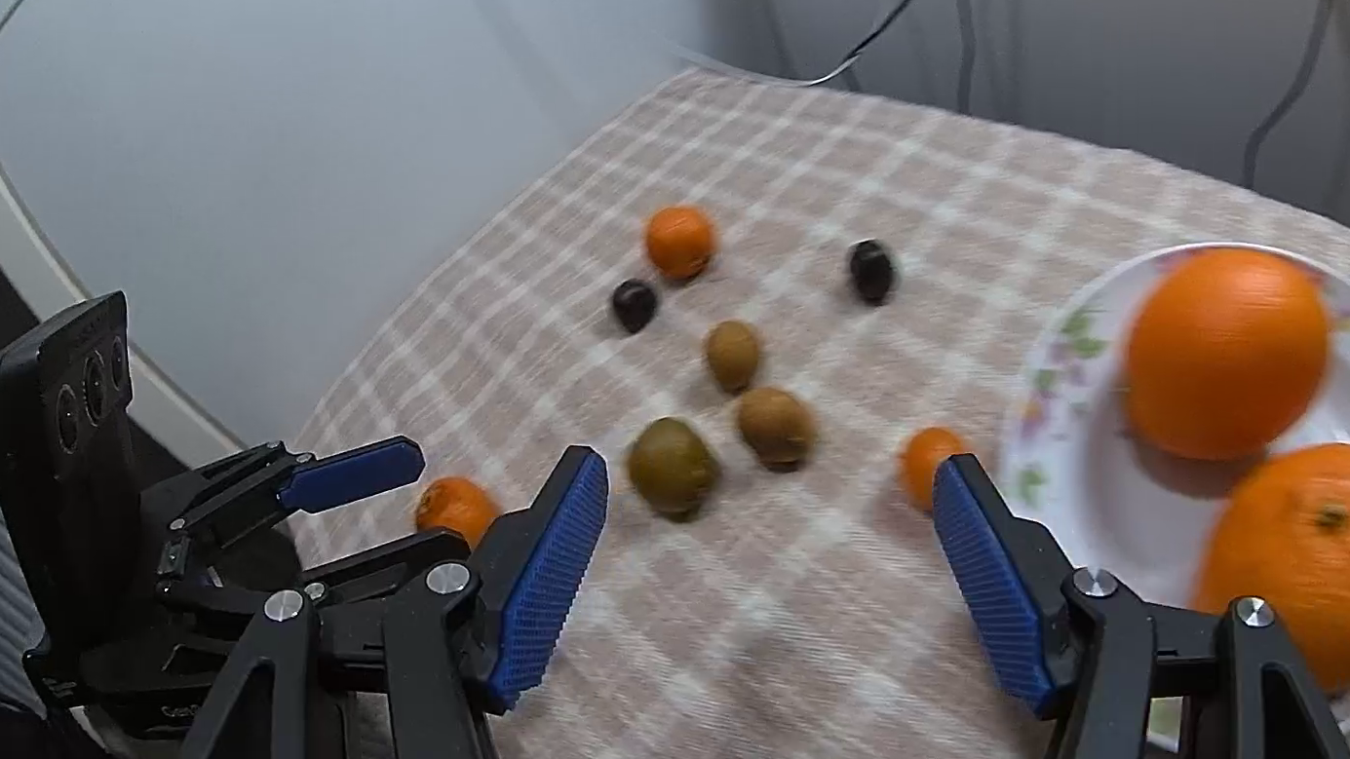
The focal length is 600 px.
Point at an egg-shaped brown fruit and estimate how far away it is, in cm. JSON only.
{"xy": [773, 423], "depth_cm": 20.7}
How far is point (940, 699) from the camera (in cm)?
14.4
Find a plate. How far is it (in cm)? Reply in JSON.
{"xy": [1137, 511], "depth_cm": 15.8}
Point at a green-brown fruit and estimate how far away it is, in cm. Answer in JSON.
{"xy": [675, 472], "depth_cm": 20.2}
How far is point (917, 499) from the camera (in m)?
0.187
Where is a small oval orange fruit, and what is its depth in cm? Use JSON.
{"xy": [681, 238], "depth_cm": 29.2}
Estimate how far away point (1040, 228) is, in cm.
25.8
